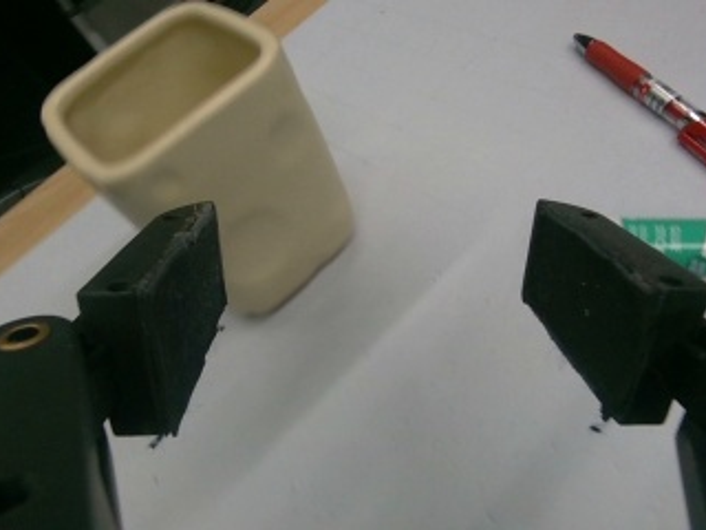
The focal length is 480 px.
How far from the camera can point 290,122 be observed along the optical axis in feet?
0.59

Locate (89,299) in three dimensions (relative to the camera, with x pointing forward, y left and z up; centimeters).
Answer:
(7.3, 4.1, -0.5)

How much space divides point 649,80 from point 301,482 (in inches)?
9.81

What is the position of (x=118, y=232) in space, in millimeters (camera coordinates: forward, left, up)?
(299, 147, 20)

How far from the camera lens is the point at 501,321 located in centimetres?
20.1

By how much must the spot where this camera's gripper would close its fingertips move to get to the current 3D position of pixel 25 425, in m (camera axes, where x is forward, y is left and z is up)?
(-0.052, 0.043, -0.023)

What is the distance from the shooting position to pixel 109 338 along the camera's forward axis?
7.5 cm

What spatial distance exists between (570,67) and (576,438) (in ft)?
0.67

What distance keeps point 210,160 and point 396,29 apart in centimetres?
22.9

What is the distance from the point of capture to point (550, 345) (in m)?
0.19

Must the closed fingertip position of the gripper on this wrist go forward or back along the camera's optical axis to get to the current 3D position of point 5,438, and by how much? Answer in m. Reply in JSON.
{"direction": "back", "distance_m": 0.054}

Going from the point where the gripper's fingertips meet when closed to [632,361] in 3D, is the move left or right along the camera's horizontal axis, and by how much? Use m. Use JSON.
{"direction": "right", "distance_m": 0.042}

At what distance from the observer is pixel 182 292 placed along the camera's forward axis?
0.09 meters

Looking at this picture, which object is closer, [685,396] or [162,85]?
[685,396]

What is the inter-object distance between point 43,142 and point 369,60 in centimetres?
151.9

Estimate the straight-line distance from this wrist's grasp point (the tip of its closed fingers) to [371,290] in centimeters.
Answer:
12.0

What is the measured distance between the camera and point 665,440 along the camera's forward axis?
0.16 meters

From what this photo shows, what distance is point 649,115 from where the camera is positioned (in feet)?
0.78

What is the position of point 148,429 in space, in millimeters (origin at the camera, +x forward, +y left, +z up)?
(79, 34, -27)

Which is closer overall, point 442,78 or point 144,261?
point 144,261

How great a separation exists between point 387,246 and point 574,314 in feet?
0.48

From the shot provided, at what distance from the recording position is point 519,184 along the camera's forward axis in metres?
0.24

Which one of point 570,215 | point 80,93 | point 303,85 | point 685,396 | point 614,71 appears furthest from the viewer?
point 303,85

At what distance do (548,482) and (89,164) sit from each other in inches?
7.52

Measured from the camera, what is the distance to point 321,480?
7.33 inches

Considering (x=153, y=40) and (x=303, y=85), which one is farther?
(x=303, y=85)

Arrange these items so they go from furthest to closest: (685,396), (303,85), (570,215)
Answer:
(303,85)
(570,215)
(685,396)
